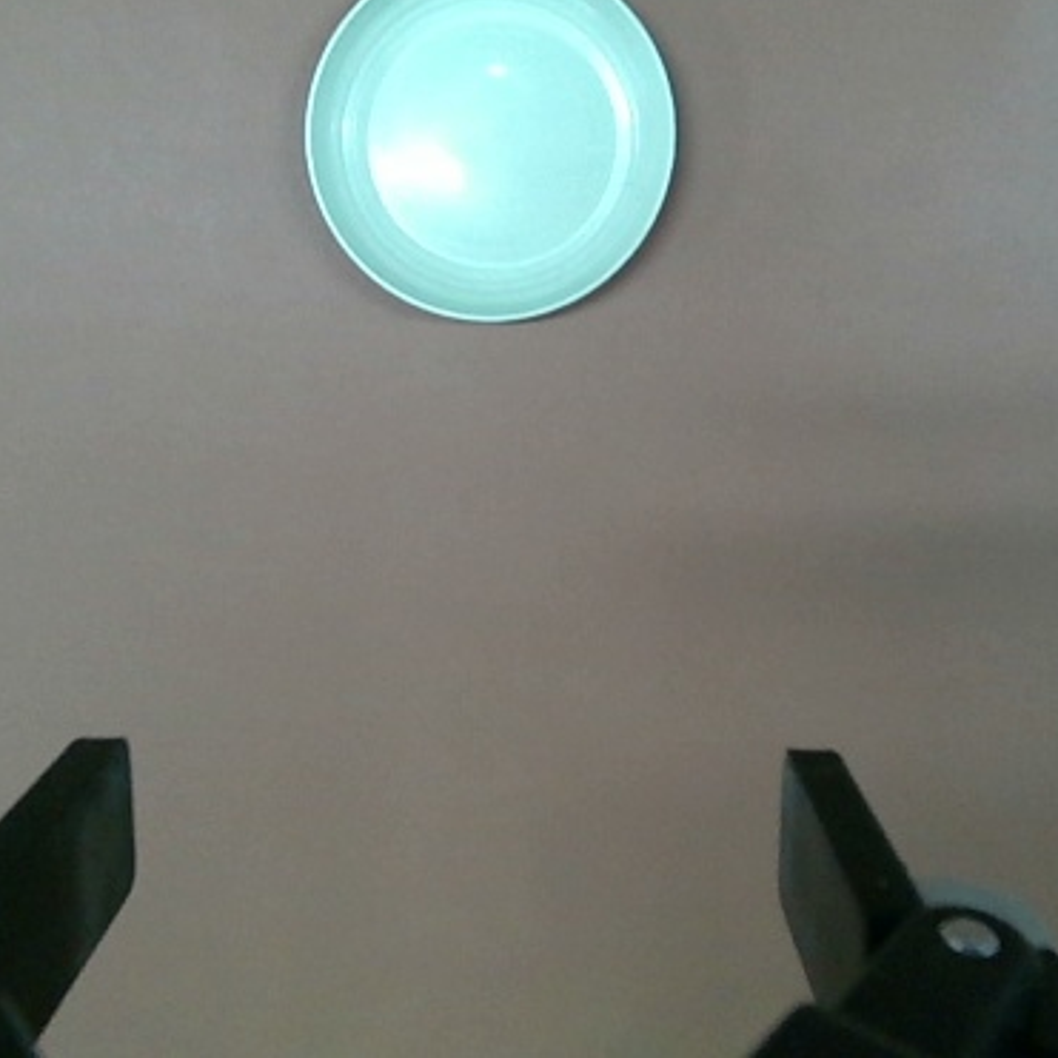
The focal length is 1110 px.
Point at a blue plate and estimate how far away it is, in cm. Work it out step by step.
Position in the image: (491, 129)
Endpoints: (306, 134), (674, 134)
Span in pixels = 674 − 306 = 368 px
Actual span ≈ 19.9 cm
Distance from the camera = focal length × actual span ÷ span in pixels = 1110 × 19.9 ÷ 368 = 60.0 cm
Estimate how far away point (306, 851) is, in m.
0.67
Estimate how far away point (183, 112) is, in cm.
62.1
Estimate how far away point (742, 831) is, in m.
0.66
